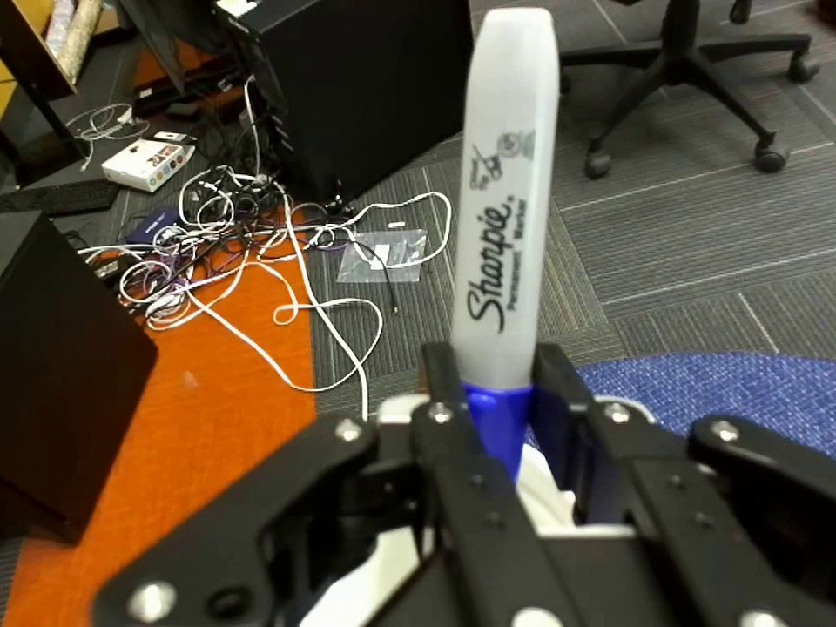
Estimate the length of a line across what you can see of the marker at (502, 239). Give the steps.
True size ≈ 2.0 cm
Endpoints: (457, 236), (544, 243)
Size in the image = sqrt((544 - 457)^2 + (243 - 236)^2) = 87 px
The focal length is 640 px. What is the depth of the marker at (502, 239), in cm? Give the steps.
Distance = focal length * true size / size in the image = 640 * 2.0 / 87 = 14.7 cm
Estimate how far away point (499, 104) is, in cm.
14.0
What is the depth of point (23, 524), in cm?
109.4
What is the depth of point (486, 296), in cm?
15.4
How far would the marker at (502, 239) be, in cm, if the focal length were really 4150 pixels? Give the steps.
Distance = focal length * true size / size in the image = 4150 * 2.0 / 87 = 95.4 cm
